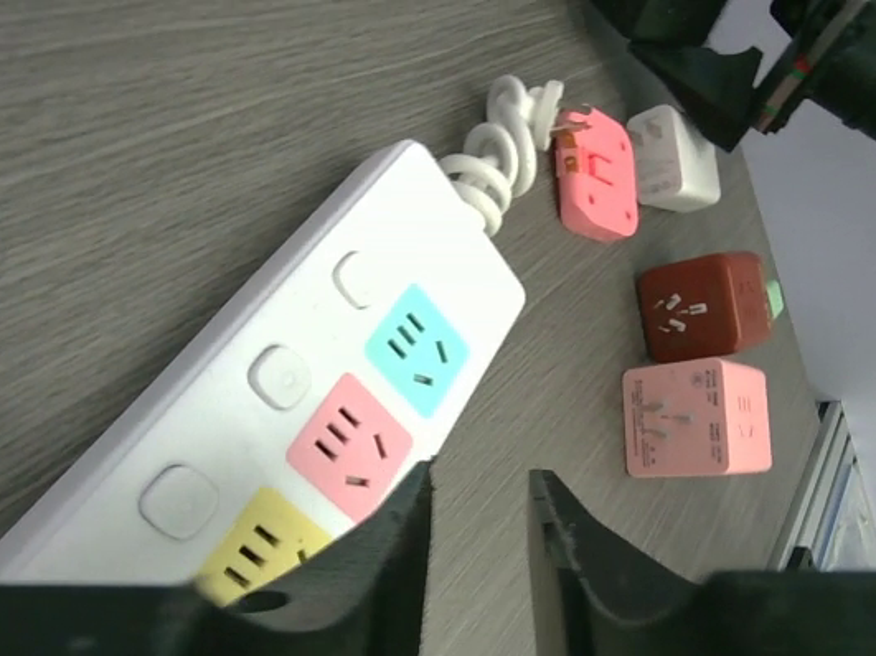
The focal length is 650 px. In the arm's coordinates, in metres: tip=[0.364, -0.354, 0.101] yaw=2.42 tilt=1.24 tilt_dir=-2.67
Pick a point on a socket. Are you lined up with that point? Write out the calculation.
Socket: pixel (352, 449)
Going straight down, the gripper lands at: (341, 488)
Error right in the image ≈ 0.003 m
Error up in the image ≈ 0.012 m
Image right, in the arm's axes = (cos(yaw), sin(yaw)) = (cos(2.42), sin(2.42)) = (-0.751, 0.661)
Image up, in the arm's axes = (-sin(yaw), cos(yaw)) = (-0.661, -0.751)
Move = error right × image right + error up × image up = 0.003 × (-0.751, 0.661) + 0.012 × (-0.661, -0.751) = (-0.010, -0.007) m
New position = tip + move = (0.364, -0.354) + (-0.010, -0.007) = (0.354, -0.361) m
Distance to move = √((-0.010)² + (-0.007)²) = 0.012 m
Lined up (within 0.02 m)? 0.012 < 0.02, so yes
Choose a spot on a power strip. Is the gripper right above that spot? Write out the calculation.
Power strip: pixel (337, 371)
Going straight down, the gripper lands at: (341, 488)
Error right in the image ≈ -0.004 m
Error up in the image ≈ 0.034 m
Image right, in the arm's axes = (cos(yaw), sin(yaw)) = (cos(2.42), sin(2.42)) = (-0.751, 0.661)
Image up, in the arm's axes = (-sin(yaw), cos(yaw)) = (-0.661, -0.751)
Move = error right × image right + error up × image up = -0.004 × (-0.751, 0.661) + 0.034 × (-0.661, -0.751) = (-0.019, -0.028) m
New position = tip + move = (0.364, -0.354) + (-0.019, -0.028) = (0.345, -0.382) m
Distance to move = √((-0.019)² + (-0.028)²) = 0.034 m
Lined up (within 0.02 m)? 0.034 ≥ 0.02, so no
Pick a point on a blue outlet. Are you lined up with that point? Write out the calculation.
Blue outlet: pixel (414, 346)
Going straight down, the gripper lands at: (341, 488)
Error right in the image ≈ 0.024 m
Error up in the image ≈ 0.047 m
Image right, in the arm's axes = (cos(yaw), sin(yaw)) = (cos(2.42), sin(2.42)) = (-0.751, 0.661)
Image up, in the arm's axes = (-sin(yaw), cos(yaw)) = (-0.661, -0.751)
Move = error right × image right + error up × image up = 0.024 × (-0.751, 0.661) + 0.047 × (-0.661, -0.751) = (-0.049, -0.019) m
New position = tip + move = (0.364, -0.354) + (-0.049, -0.019) = (0.315, -0.373) m
Distance to move = √((-0.049)² + (-0.019)²) = 0.053 m
Lined up (within 0.02 m)? 0.053 ≥ 0.02, so no
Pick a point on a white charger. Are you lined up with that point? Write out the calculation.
White charger: pixel (678, 177)
Going straight down, the gripper lands at: (341, 488)
Error right in the image ≈ 0.217 m
Error up in the image ≈ 0.189 m
Image right, in the arm's axes = (cos(yaw), sin(yaw)) = (cos(2.42), sin(2.42)) = (-0.751, 0.661)
Image up, in the arm's axes = (-sin(yaw), cos(yaw)) = (-0.661, -0.751)
Move = error right × image right + error up × image up = 0.217 × (-0.751, 0.661) + 0.189 × (-0.661, -0.751) = (-0.288, 0.001) m
New position = tip + move = (0.364, -0.354) + (-0.288, 0.001) = (0.076, -0.353) m
Distance to move = √((-0.288)² + 0.001²) = 0.288 m
Lined up (within 0.02 m)? 0.288 ≥ 0.02, so no
